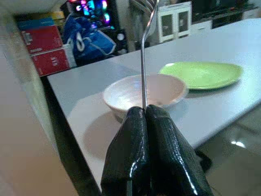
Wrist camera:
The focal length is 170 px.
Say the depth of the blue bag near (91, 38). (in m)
0.907 meters
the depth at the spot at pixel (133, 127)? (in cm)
7.1 centimeters
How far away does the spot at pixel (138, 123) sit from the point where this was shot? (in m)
0.074 meters
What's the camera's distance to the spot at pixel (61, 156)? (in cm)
37.7 centimeters
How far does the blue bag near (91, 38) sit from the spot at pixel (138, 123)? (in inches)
36.6 inches
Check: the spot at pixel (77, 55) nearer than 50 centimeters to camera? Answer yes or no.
No
